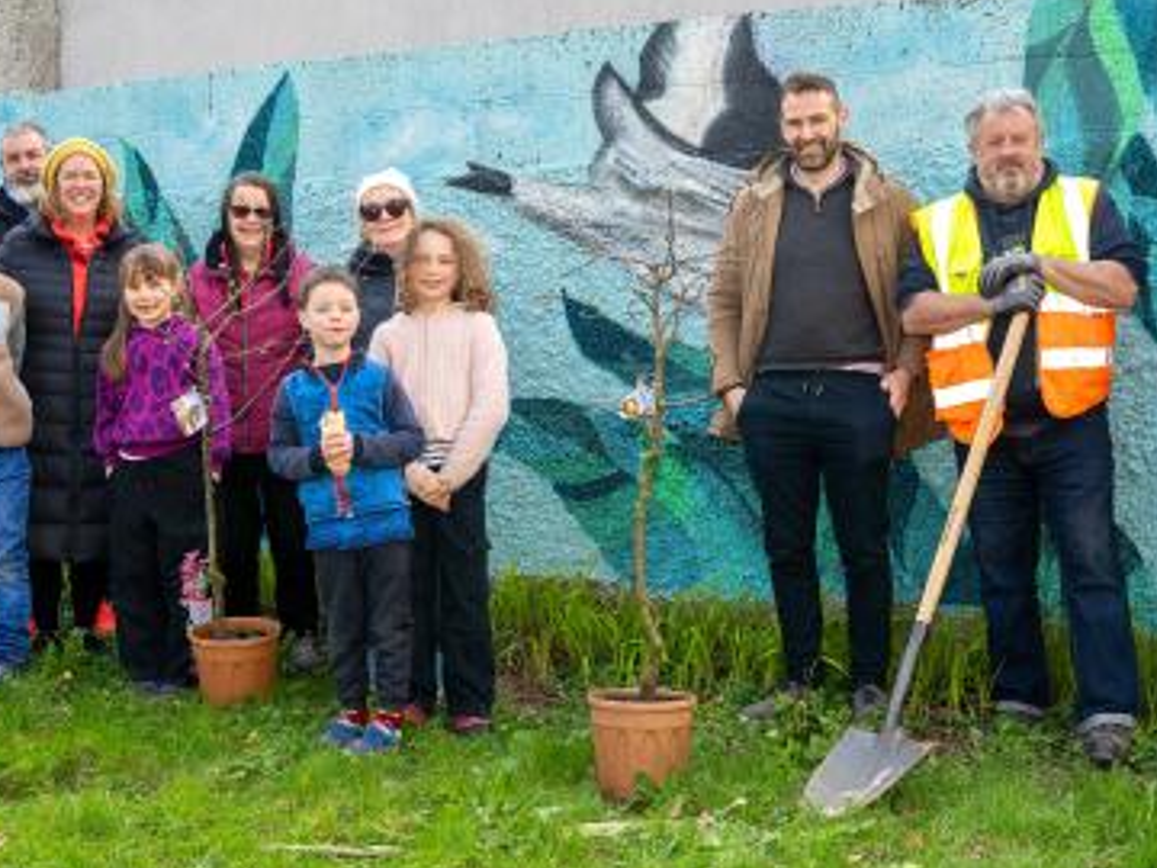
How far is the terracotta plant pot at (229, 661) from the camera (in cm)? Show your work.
Edge pixels: (233, 616), (233, 705)
Actual size ≈ 27.7 cm
Size in pixels = 705 - 616 = 89 px
Focal length ≈ 1660 px
Distance from the camera = focal length · actual size / size in pixels = 1660 · 27.7 / 89 = 516.7 cm
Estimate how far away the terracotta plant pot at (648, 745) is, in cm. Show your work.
Edge pixels: (622, 687), (622, 801)
Actual size ≈ 28.9 cm
Size in pixels = 801 - 687 = 114 px
Distance from the camera = focal length · actual size / size in pixels = 1660 · 28.9 / 114 = 420.8 cm
